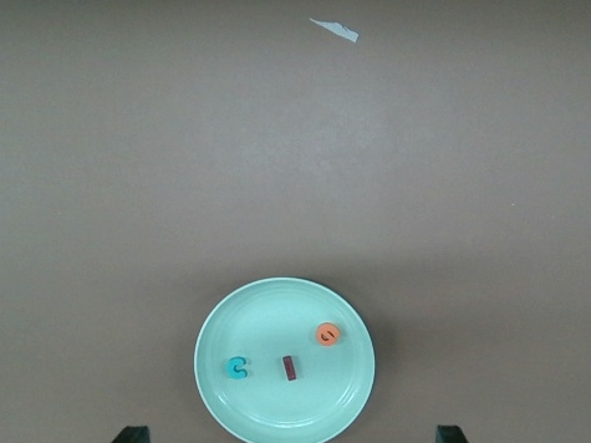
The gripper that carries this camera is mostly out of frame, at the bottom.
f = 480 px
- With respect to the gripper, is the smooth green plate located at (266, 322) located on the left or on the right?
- Left, as far as I can tell.
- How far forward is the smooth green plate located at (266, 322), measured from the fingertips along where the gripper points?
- That'd be 14.7 in.
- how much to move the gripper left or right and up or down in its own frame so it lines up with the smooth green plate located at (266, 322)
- Shift 2.2 in to the left and 1.9 in down.
